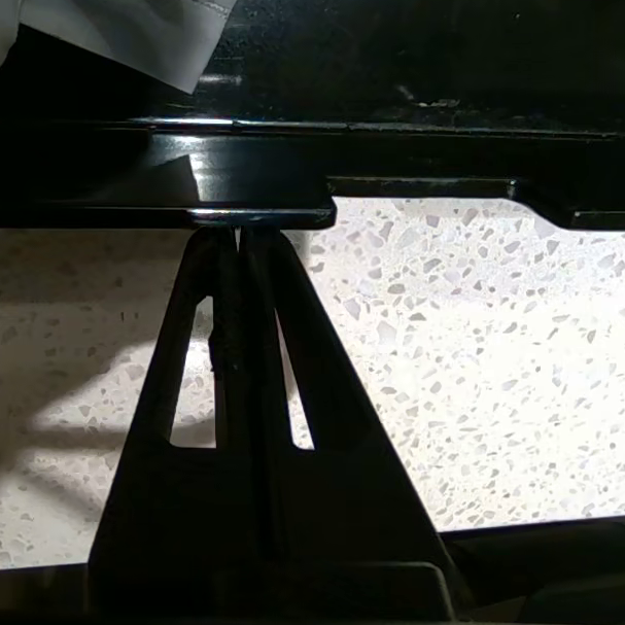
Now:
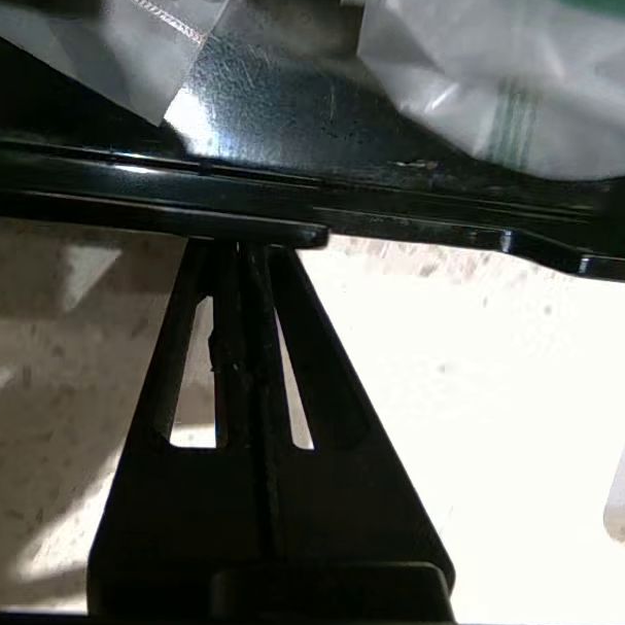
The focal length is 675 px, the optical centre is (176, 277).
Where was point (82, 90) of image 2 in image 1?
moved
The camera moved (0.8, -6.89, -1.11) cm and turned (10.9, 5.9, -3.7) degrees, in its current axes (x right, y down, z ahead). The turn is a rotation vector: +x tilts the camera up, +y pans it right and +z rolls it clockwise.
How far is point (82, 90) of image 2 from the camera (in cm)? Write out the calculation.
Match in image 1: it moved, so can't triangulate
Estimated depth: about 13.4 cm
